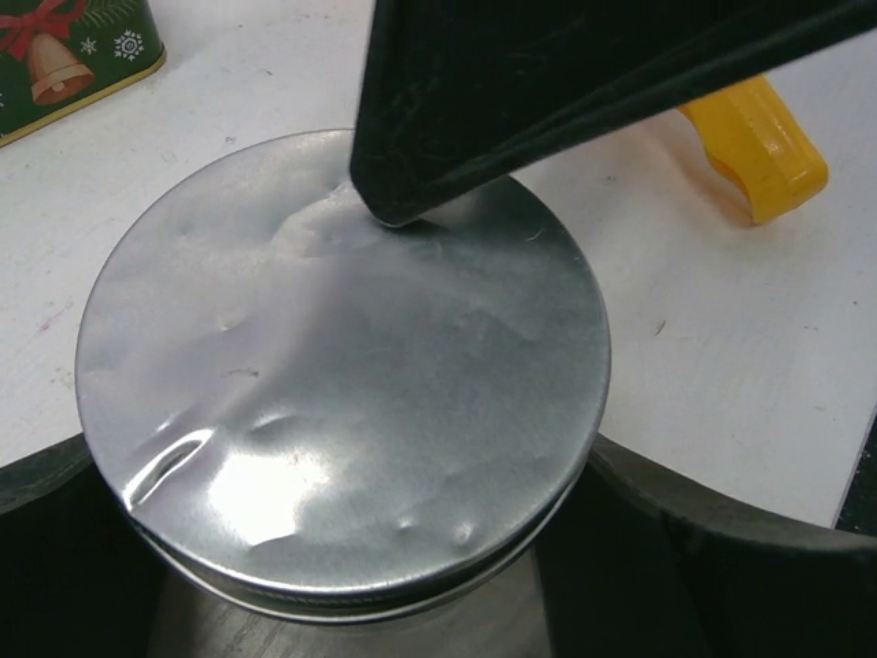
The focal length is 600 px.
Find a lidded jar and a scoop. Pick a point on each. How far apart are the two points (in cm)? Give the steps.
Lidded jar: at (340, 370), depth ≈ 8.5 cm
Scoop: at (758, 144), depth ≈ 17.0 cm
Difference across the image ≈ 13.1 cm
Depth difference = 17.0 - 8.5 = 8.5 cm
Straight-line distance = √(difference across the image² + depth difference²) = √(13.1² + 8.5²) = 15.6 cm
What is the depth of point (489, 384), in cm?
8.4
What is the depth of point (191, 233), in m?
0.098
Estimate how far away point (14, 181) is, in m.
0.193
